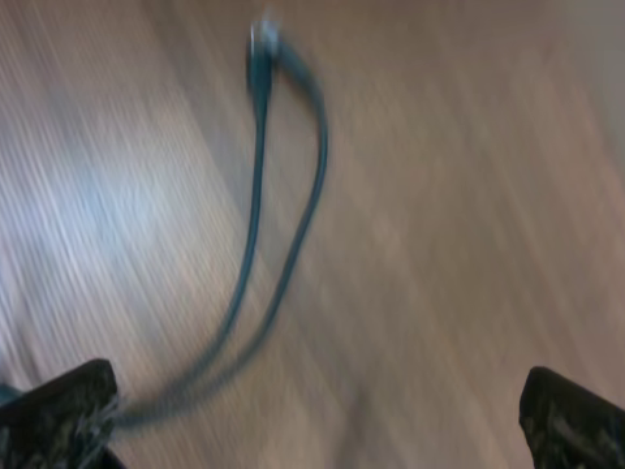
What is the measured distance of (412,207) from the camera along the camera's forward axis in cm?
24.0

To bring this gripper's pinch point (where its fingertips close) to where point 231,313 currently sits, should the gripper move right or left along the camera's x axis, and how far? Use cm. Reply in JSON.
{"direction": "left", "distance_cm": 4.0}

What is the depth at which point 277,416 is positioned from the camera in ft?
0.653

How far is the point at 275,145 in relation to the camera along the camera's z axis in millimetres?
217

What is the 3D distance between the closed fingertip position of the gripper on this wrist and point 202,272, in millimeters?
115

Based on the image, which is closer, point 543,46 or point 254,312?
point 254,312

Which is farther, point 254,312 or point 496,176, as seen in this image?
point 496,176

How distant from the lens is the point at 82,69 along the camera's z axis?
0.190 meters

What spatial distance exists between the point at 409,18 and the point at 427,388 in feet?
0.719

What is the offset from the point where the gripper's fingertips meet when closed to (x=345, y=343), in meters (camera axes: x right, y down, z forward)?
(0.015, 0.022, 0.120)

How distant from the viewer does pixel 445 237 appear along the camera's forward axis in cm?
24.5

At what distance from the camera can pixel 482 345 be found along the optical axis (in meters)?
0.244

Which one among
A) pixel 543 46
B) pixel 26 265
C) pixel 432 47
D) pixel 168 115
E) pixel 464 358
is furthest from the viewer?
pixel 543 46

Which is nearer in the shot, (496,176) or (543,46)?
(496,176)

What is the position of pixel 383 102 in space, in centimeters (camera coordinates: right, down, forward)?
(4.1, -7.6, 24.2)

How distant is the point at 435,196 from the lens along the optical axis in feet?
0.809

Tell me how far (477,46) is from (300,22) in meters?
0.123

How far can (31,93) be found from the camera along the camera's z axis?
0.182 m

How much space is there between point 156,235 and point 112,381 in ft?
0.345

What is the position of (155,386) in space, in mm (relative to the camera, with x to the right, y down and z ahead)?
(-68, 65, 183)

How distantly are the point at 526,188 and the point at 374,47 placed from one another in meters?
0.134

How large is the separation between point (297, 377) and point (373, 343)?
0.143ft

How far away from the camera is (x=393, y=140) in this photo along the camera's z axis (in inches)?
9.51

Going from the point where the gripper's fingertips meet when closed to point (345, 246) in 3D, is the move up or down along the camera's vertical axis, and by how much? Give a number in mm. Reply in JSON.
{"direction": "up", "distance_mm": 27}

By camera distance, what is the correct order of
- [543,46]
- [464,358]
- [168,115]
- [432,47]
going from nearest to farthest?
[168,115], [464,358], [432,47], [543,46]

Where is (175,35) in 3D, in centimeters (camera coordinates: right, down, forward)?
(-6.7, -9.7, 20.6)

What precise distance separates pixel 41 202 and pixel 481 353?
0.236 m
